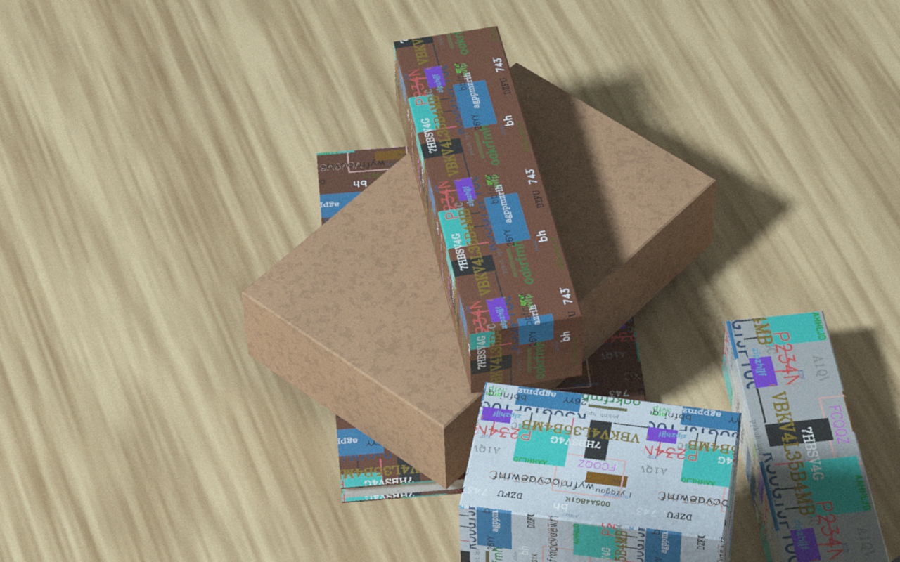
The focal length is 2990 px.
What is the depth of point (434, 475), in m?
1.299
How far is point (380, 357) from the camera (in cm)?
129.2
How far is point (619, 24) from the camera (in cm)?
150.4
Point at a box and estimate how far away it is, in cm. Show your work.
Location: (487, 210)
Opposite edges: (427, 223), (546, 193)
Apparent size = √((546 - 427)² + (223 - 193)²) = 123 px
Physical size ≈ 5.7 cm
Depth = focal length · physical size / apparent size = 2990 · 5.7 / 123 = 138.6 cm
